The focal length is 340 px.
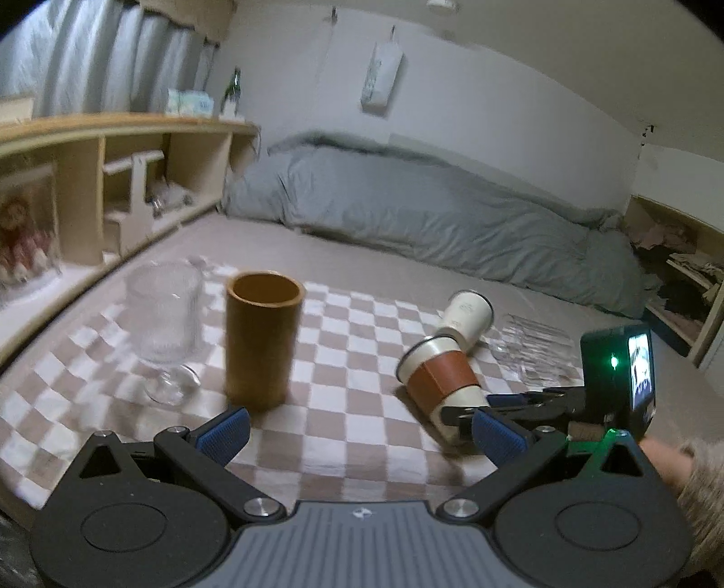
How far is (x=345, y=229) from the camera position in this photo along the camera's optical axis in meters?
1.06

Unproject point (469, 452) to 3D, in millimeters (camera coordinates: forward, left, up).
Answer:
(332, -114, -130)

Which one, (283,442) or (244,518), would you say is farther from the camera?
(283,442)

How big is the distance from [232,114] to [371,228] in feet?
2.38

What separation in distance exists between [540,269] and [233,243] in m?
1.10

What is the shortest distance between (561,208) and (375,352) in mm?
1451

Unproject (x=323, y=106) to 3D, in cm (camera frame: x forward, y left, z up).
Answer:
(120.5, 16.6, 95.9)

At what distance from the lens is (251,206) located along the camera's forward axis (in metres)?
0.99

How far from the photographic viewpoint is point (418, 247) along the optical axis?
1.12m

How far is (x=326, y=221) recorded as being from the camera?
3.413 ft

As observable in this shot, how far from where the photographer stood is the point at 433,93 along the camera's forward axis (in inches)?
46.58

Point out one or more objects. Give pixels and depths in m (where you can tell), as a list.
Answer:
- brown-and-white checkered cloth (343,433): 0.319 m
- plain cream cup (466,316): 0.479 m
- tall bamboo tumbler (263,343): 0.277 m
- ribbed glass goblet (164,329)

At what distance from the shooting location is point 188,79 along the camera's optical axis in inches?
37.18

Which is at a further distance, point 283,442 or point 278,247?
point 278,247

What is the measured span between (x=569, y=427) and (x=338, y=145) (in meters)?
1.31

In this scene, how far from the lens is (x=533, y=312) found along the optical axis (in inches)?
38.60

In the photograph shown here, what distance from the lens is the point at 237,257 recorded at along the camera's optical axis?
0.76 m

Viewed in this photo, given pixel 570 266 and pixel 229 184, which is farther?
pixel 570 266
